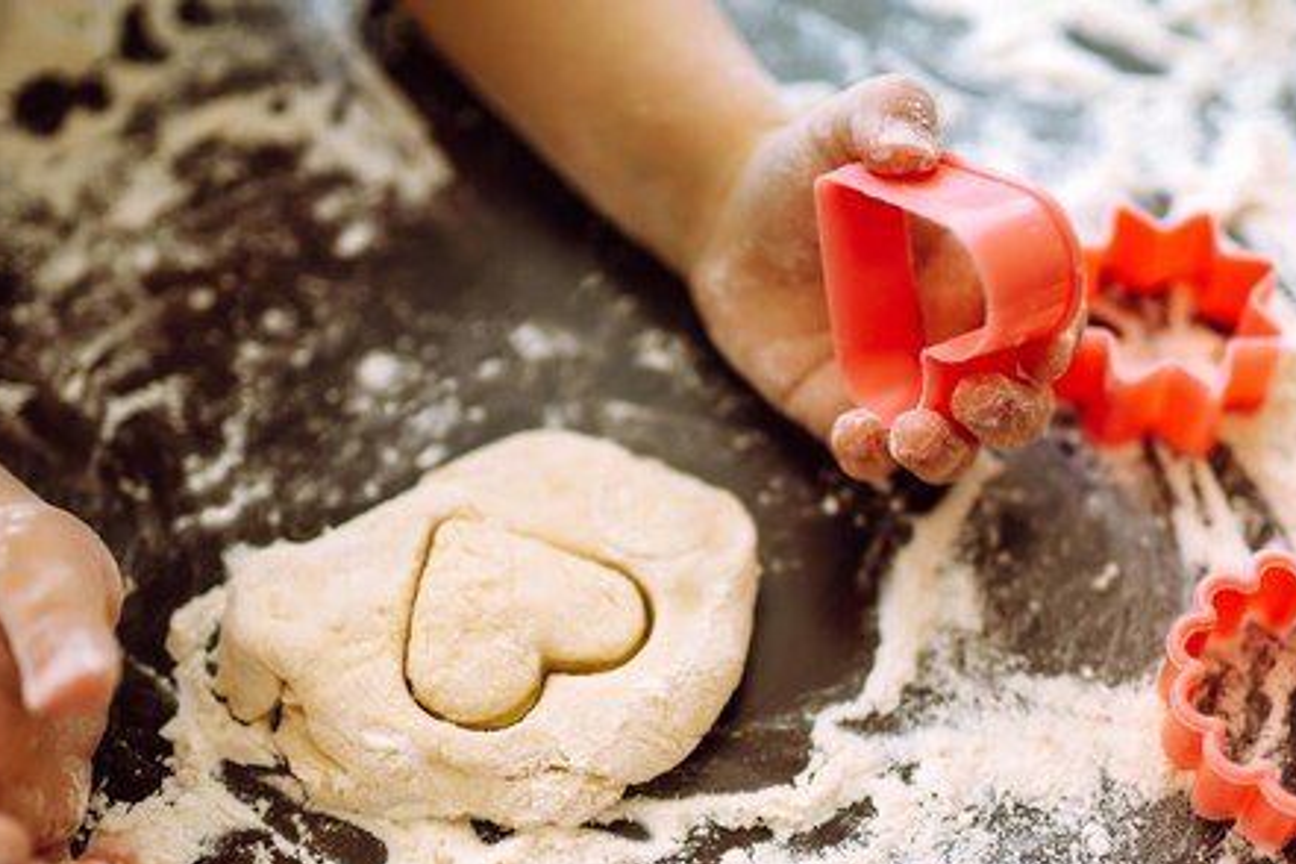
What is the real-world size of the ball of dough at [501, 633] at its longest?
Approx. 105mm
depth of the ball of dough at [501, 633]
Approx. 496mm
